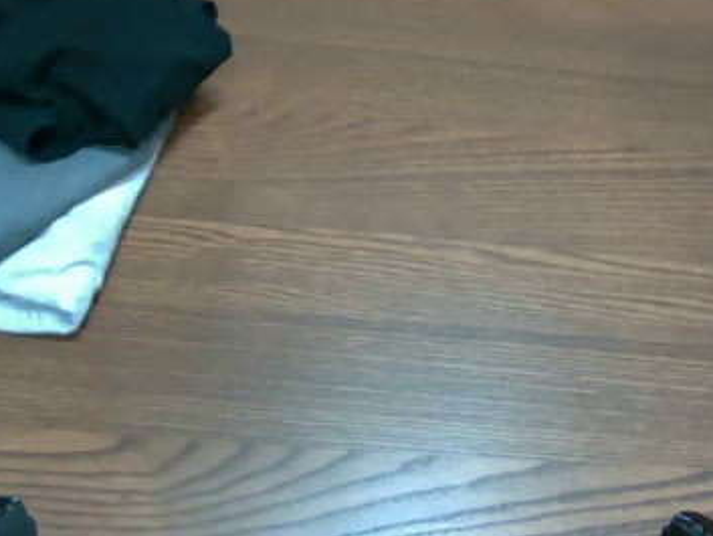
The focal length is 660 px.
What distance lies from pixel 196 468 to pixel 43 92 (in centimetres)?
24.7

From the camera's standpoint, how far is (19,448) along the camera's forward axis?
36.1 cm

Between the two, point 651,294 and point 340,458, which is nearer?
point 340,458

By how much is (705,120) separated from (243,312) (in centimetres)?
45.4

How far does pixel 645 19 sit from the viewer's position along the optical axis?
676 millimetres

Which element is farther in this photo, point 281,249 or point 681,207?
point 681,207

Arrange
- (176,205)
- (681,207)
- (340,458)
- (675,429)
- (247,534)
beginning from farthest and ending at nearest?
1. (681,207)
2. (176,205)
3. (675,429)
4. (340,458)
5. (247,534)

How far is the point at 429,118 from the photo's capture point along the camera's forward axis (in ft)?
1.816

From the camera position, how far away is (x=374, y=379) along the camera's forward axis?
1.356 feet

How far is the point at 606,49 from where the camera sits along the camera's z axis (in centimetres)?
63.8

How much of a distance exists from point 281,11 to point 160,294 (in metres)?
0.314

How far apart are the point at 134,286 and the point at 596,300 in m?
0.321

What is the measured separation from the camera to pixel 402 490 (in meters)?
0.376

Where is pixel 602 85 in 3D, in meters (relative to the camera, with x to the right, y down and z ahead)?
(0.224, -0.165, 0.608)

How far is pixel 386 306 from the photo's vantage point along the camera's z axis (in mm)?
445

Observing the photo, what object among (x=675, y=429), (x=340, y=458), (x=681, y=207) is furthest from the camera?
(x=681, y=207)

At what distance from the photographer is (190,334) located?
41.5 cm

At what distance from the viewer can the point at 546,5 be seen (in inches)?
26.22

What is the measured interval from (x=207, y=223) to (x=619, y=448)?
312mm

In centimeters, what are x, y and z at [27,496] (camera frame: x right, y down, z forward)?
(-18.0, 12.4, 34.7)

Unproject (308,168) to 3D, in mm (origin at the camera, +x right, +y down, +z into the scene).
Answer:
(-37, -75, 506)

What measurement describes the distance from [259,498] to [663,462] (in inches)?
9.89

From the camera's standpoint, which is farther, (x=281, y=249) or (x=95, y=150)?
(x=281, y=249)
